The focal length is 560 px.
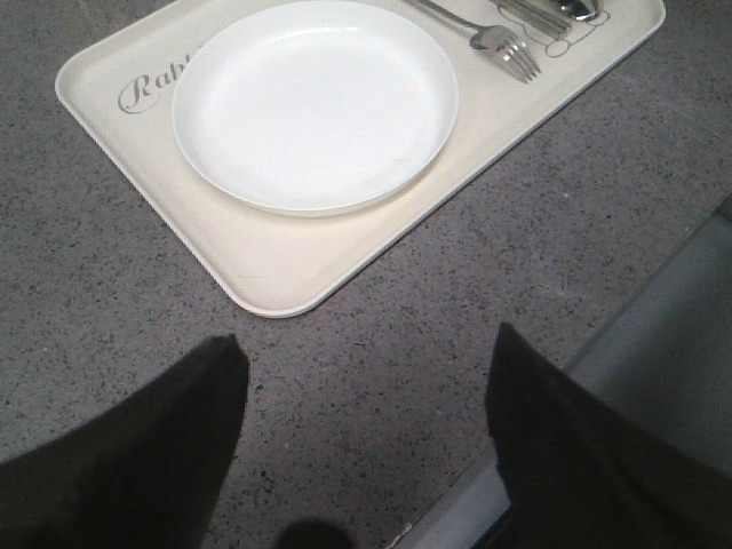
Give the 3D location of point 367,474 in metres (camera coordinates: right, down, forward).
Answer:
(0.000, 0.106, 0.267)

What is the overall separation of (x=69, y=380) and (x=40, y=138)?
7.06 inches

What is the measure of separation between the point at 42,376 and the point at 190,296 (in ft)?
0.27

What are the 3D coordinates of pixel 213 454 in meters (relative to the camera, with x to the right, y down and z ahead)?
(-0.027, 0.037, 0.101)

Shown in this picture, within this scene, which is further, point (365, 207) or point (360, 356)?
point (365, 207)

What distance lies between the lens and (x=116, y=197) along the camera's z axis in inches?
13.96

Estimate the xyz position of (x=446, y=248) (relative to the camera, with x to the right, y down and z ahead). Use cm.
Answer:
(4.7, 0.0, 32.7)

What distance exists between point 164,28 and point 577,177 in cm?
32.0

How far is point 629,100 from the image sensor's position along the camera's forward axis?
1.245 feet

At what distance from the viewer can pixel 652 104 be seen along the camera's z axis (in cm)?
37.7

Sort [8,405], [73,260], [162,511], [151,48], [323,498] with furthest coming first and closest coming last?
[151,48] → [73,260] → [8,405] → [323,498] → [162,511]

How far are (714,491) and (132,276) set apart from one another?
31.3 cm

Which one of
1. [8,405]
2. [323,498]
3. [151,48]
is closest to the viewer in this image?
[323,498]

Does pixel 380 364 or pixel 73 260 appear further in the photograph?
pixel 73 260

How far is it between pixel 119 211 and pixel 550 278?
10.30 inches

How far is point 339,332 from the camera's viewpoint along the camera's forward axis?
0.30 metres

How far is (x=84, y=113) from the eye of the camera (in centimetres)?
38.5

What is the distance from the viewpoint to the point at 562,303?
0.31m

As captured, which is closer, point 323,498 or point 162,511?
point 162,511

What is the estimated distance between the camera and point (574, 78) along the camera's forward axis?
389 millimetres

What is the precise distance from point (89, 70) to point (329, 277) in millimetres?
246

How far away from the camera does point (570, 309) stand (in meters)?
0.30

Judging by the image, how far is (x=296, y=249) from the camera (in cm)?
32.8
